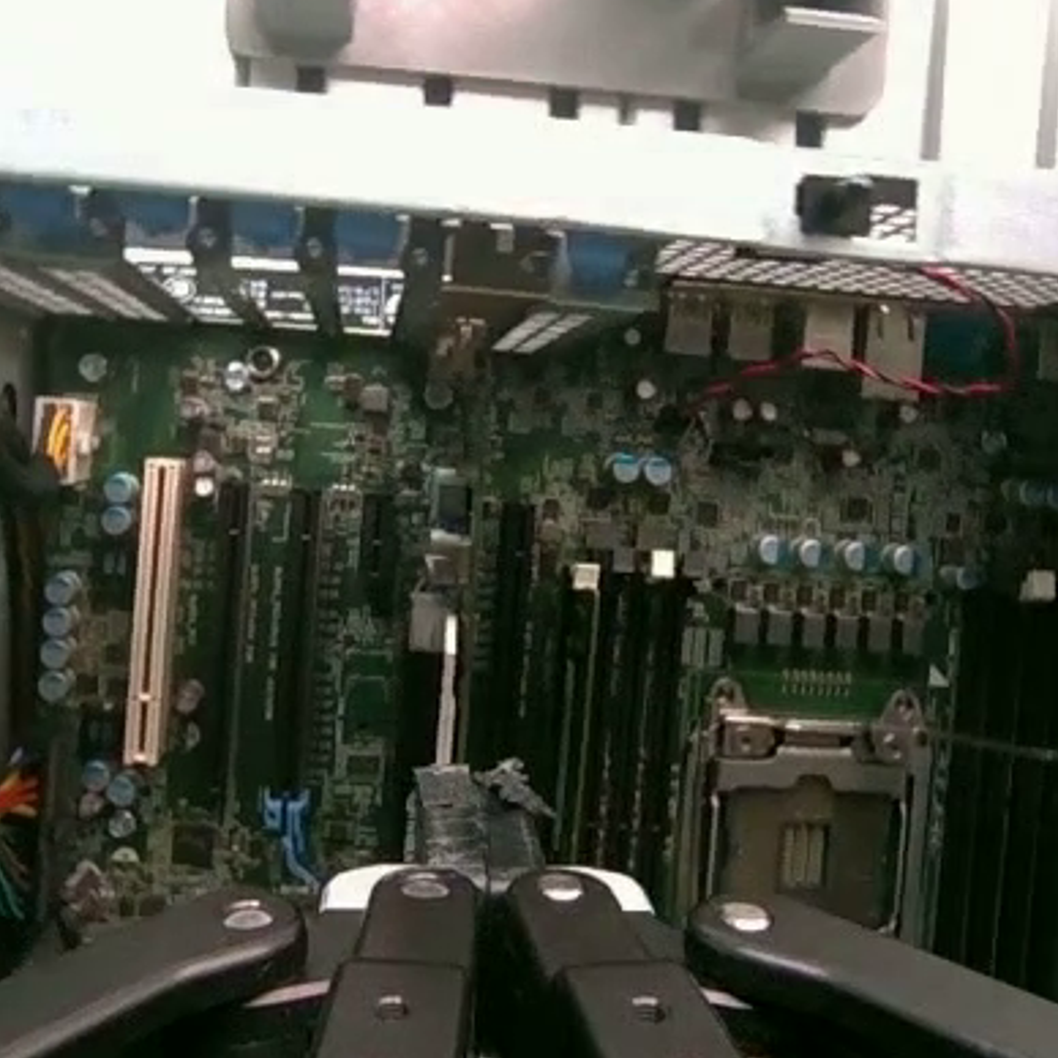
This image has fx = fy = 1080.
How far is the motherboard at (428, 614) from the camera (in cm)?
32.1
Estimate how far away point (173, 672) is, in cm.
31.0
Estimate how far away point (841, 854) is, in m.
0.323
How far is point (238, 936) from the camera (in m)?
0.097
